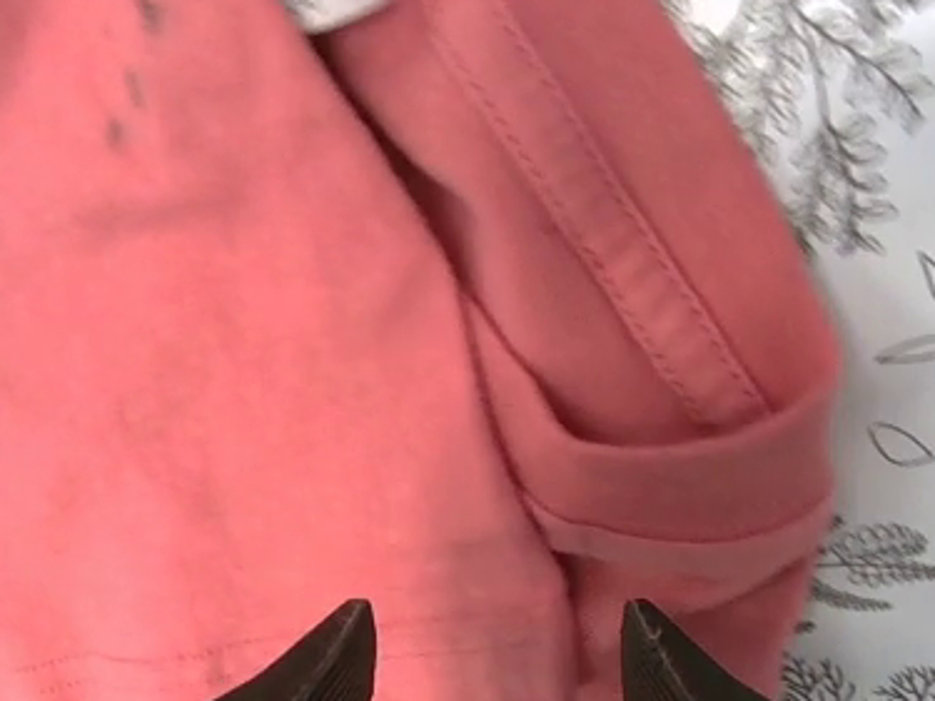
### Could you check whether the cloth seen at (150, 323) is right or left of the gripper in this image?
left

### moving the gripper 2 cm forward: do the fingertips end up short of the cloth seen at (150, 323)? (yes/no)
yes

